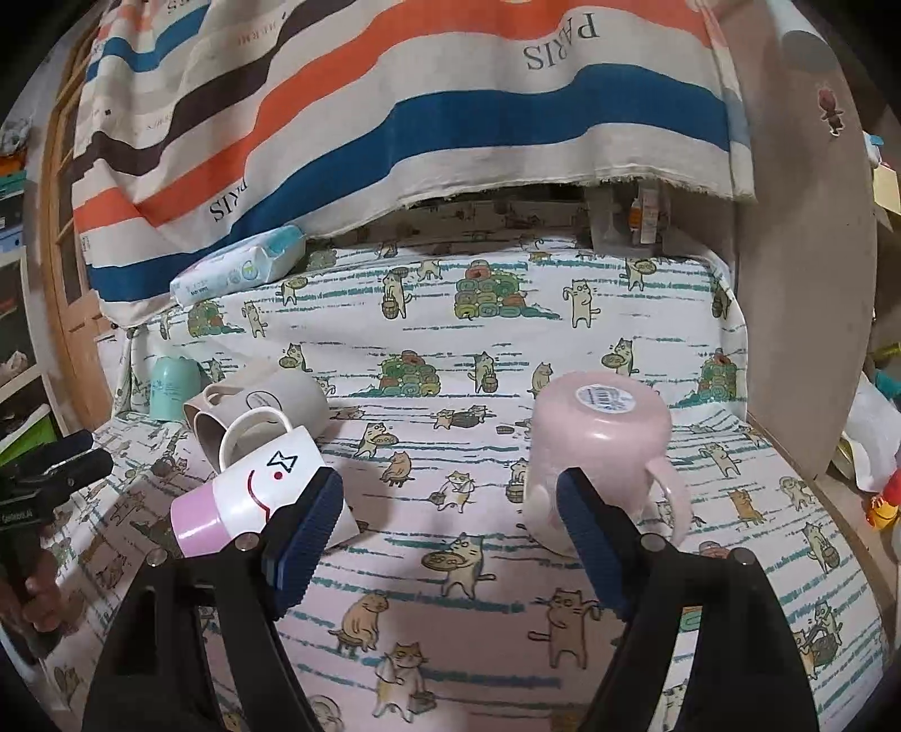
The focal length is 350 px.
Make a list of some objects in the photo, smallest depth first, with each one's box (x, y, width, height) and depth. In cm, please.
pink mug: [523, 372, 170, 185], 15.6 cm
white and pink mug: [171, 406, 188, 151], 16.1 cm
wet wipes pack: [170, 225, 136, 82], 36.2 cm
teal cup: [150, 356, 53, 65], 37.7 cm

